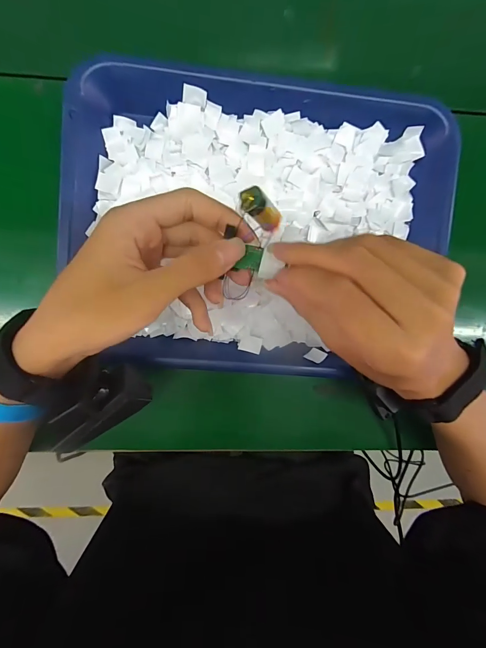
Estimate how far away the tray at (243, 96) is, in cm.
29.1
